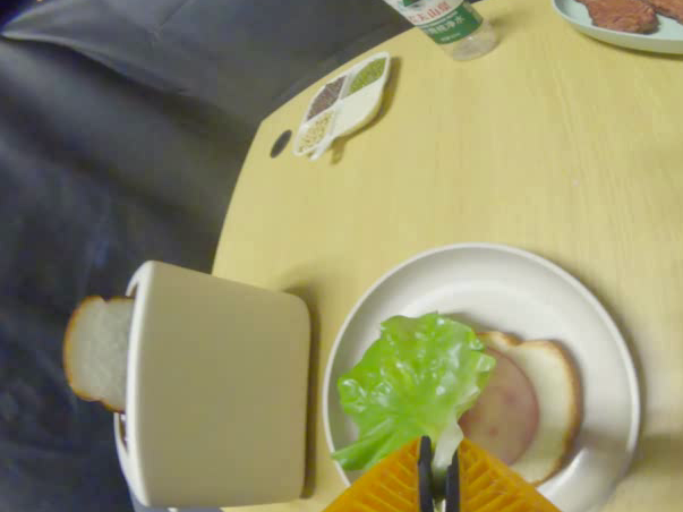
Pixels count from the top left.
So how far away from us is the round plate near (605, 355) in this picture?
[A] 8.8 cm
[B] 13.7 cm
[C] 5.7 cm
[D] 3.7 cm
B
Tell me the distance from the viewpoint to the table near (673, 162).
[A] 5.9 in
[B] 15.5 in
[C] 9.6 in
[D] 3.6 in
A
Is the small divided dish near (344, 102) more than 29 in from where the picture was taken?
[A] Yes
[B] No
B
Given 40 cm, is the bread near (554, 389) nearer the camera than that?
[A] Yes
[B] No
A
